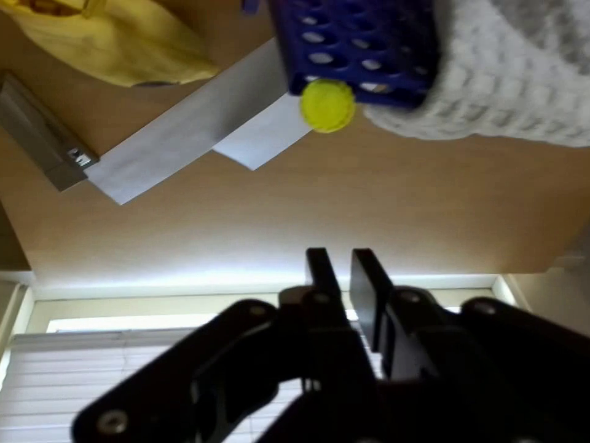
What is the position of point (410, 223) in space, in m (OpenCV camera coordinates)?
(0.181, 0.002, 0.732)

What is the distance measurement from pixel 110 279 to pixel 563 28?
2.212 feet

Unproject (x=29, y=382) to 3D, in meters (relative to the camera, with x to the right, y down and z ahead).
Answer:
(-0.409, 0.248, 0.664)

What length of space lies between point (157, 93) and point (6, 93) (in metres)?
0.155

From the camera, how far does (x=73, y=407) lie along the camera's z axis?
0.648 m

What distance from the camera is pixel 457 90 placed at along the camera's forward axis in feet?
0.893

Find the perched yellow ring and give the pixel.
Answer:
[327,106]

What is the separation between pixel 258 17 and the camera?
468mm

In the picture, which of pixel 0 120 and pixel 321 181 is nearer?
pixel 0 120

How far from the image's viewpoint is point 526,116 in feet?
0.940

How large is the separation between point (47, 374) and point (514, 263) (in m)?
0.810

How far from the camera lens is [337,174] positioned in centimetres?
63.9

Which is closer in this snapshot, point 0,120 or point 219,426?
point 219,426

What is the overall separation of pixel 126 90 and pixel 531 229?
66.4 cm

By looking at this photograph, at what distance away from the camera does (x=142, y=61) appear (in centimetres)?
44.1

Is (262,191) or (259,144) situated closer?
(259,144)

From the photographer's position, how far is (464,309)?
125 mm

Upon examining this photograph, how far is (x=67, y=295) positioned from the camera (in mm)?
763
